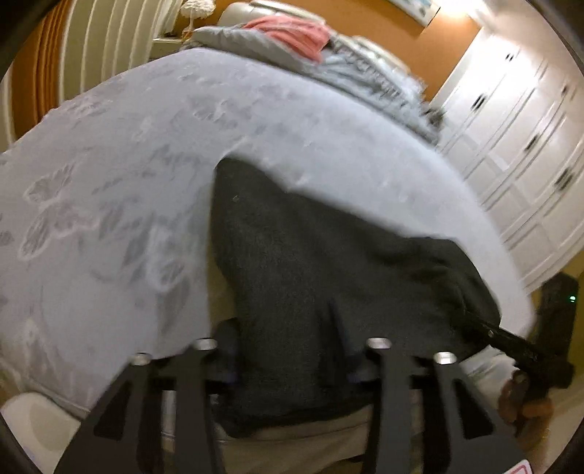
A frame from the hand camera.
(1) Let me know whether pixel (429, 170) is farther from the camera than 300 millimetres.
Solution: Yes.
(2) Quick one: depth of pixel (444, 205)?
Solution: 517 millimetres.
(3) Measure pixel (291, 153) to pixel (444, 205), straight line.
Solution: 470 millimetres.
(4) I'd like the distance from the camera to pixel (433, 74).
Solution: 1480 millimetres.
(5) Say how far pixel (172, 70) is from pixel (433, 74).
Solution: 2429 millimetres.
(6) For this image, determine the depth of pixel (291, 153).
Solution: 312 millimetres.
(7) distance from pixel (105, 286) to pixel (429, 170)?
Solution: 907 millimetres.
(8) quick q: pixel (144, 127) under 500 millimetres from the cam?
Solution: Yes.
